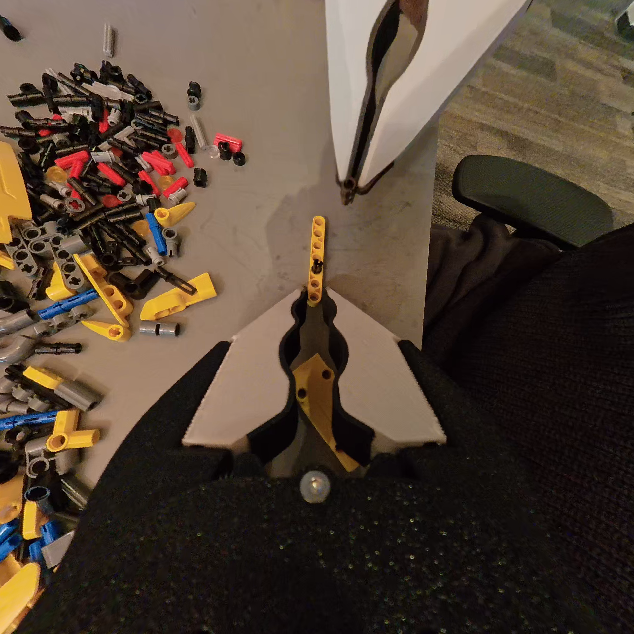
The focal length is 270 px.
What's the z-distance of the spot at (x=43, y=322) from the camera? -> 13 centimeters
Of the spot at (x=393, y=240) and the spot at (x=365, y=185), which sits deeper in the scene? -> the spot at (x=393, y=240)
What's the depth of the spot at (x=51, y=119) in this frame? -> 14 centimeters
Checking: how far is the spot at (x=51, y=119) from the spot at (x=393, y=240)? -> 20 centimeters
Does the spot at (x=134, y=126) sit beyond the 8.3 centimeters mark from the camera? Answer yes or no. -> yes
